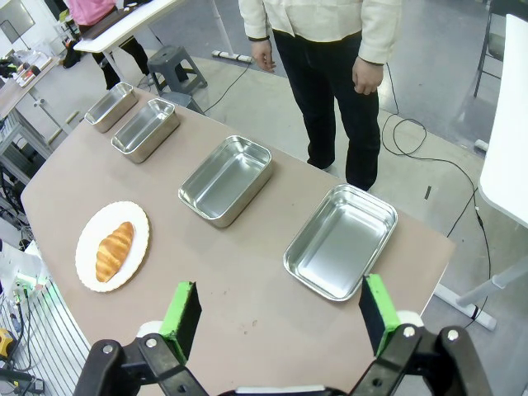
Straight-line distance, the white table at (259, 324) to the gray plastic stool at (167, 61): 212 cm.
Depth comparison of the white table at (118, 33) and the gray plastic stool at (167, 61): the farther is the gray plastic stool.
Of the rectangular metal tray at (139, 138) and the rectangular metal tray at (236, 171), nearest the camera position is the rectangular metal tray at (236, 171).
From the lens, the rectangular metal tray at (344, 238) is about 52 cm away.
